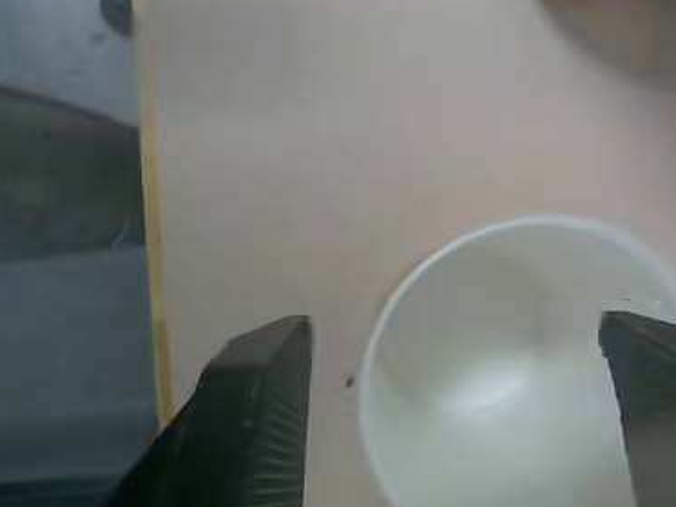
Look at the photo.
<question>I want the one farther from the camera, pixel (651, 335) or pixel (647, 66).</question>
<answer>Pixel (647, 66).</answer>
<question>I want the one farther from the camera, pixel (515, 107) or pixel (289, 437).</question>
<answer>Pixel (515, 107).</answer>
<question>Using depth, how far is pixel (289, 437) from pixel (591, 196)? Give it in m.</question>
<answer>0.18 m.</answer>
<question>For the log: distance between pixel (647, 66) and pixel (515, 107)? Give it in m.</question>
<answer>0.05 m.</answer>
